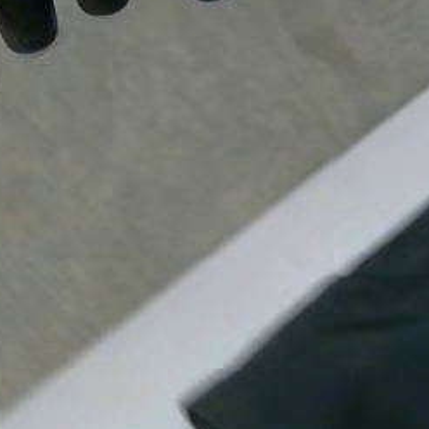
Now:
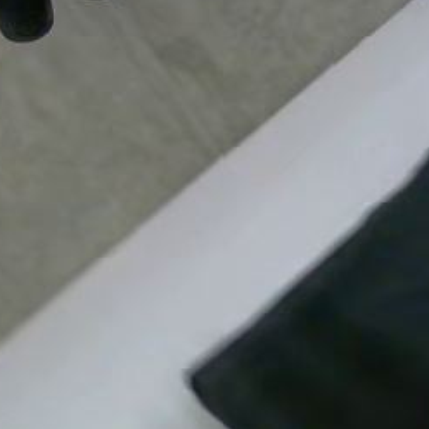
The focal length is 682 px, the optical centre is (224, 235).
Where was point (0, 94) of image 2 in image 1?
[148, 78]
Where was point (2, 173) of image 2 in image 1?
[145, 154]
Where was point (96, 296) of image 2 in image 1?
[229, 276]
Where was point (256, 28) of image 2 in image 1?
[394, 18]
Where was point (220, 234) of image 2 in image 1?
[358, 227]
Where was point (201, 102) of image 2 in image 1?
[335, 91]
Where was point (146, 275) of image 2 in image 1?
[281, 261]
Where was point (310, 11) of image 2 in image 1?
out of view
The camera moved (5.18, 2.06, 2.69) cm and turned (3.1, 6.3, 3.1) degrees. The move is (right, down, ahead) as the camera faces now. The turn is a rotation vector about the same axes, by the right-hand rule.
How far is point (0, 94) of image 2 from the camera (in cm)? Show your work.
Same point in image 1: (148, 78)
Lens distortion: small
Without the rotation = (148, 78) rotated by (-3.1, -6.3, -3.1) degrees = (65, 120)
Shift in x = 65 - 0 = 65 px
Pixels from centre = 65 - 224 = -159 px
Depth = (focal length * move right - pixels from centre * move ahead) / shift = (682 * 5.18 - (-159) * 2.69) / 65 = (3532.76 - (-427.71)) / 65 = 3960.47 / 65 = 60.9 cm
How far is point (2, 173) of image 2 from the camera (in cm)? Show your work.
Same point in image 1: (145, 154)
Lens distortion: small
Without the rotation = (145, 154) rotated by (-3.1, -6.3, -3.1) degrees = (65, 197)
Shift in x = 65 - 2 = 63 px
Pixels from centre = 65 - 224 = -159 px
Depth = (focal length * move right - pixels from centre * move ahead) / shift = (682 * 5.18 - (-159) * 2.69) / 63 = (3532.76 - (-427.71)) / 63 = 3960.47 / 63 = 62.9 cm
